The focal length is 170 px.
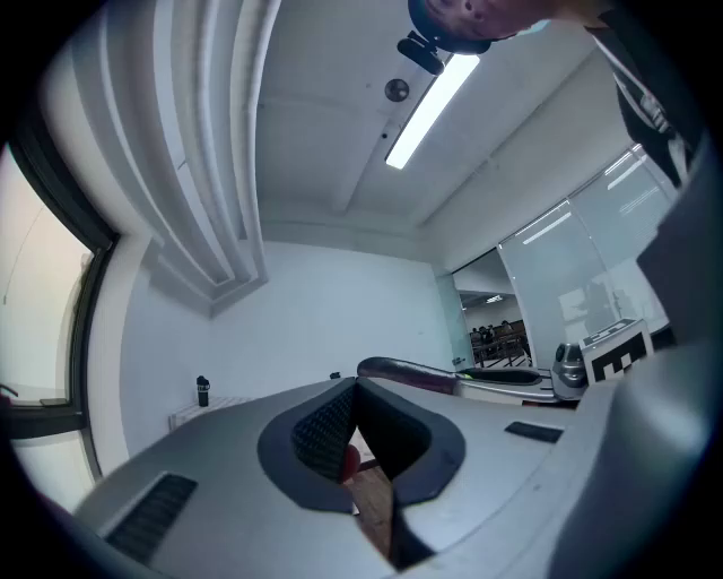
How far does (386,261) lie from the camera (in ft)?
6.870

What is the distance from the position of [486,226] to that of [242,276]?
9.447 feet

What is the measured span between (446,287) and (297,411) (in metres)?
2.633

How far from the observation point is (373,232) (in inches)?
89.20

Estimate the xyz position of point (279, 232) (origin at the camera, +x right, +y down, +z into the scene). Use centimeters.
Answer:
(-92.4, -65.2, 177.8)

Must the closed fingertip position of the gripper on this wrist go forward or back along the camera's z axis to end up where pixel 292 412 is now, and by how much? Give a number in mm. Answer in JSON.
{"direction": "back", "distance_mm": 50}

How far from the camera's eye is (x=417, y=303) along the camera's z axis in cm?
204.1

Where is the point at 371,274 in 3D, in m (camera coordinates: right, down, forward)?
(0.114, -0.179, 1.945)

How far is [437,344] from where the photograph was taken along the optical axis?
1945mm

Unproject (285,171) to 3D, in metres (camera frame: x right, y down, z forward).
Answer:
(-0.870, -1.362, 1.638)

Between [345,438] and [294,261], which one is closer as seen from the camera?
[345,438]

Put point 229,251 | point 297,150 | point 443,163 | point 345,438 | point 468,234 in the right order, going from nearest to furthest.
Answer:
point 345,438 → point 229,251 → point 297,150 → point 443,163 → point 468,234

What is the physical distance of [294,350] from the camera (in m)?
1.398

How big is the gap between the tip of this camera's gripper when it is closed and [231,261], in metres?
1.477

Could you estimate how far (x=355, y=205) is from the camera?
7.462ft

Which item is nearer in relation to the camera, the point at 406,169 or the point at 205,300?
the point at 205,300

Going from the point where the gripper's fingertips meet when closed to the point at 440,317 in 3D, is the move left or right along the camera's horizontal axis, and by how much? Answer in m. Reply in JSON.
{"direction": "right", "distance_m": 1.022}

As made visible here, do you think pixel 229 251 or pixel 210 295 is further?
pixel 210 295

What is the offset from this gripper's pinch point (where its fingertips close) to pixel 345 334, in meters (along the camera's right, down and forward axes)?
(-0.162, 0.374, 1.498)

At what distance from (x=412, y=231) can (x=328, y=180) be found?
4.849 ft

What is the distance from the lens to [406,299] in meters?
2.003

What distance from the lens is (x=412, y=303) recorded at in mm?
2019

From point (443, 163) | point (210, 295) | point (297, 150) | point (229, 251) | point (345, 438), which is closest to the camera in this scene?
point (345, 438)

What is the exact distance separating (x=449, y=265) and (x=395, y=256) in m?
0.986

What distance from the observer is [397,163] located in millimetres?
1269

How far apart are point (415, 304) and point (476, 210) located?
159.3 centimetres

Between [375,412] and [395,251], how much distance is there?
2.320 meters
